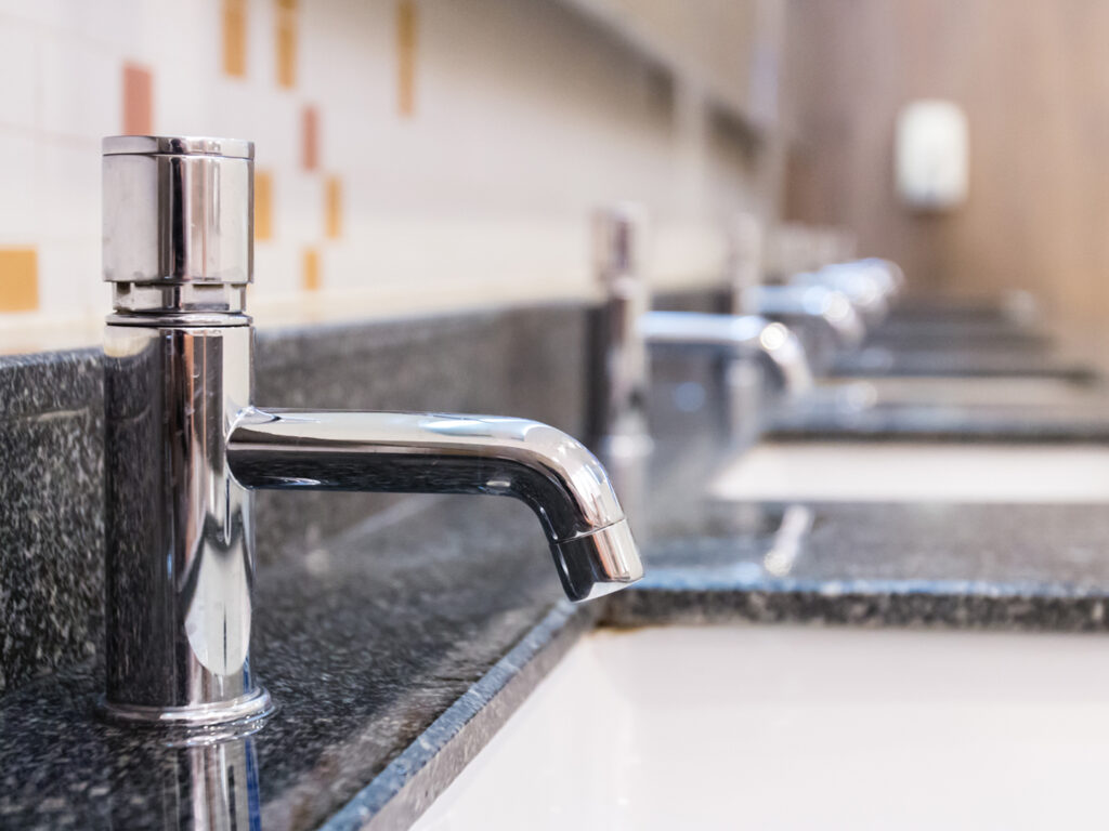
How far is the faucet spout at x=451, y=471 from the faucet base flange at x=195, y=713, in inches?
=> 4.1
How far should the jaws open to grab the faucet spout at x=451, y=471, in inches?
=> 0.9
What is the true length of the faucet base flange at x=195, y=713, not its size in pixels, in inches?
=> 2.0
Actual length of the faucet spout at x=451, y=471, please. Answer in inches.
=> 4.6
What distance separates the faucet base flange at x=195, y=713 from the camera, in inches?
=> 26.7
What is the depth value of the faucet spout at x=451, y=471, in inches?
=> 26.2
